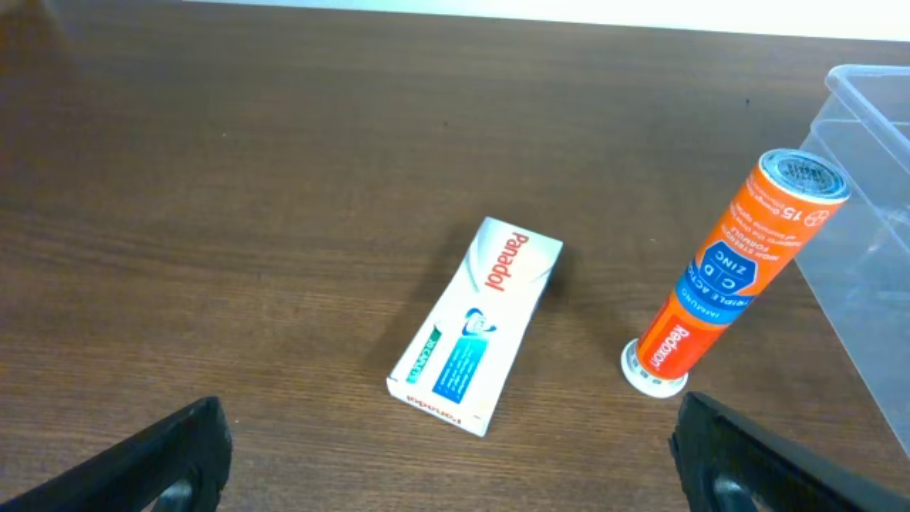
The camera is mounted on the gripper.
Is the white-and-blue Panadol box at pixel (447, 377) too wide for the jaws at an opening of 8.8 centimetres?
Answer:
no
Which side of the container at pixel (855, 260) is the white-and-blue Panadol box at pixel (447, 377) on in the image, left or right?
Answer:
left
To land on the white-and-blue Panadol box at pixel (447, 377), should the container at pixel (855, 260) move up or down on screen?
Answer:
down
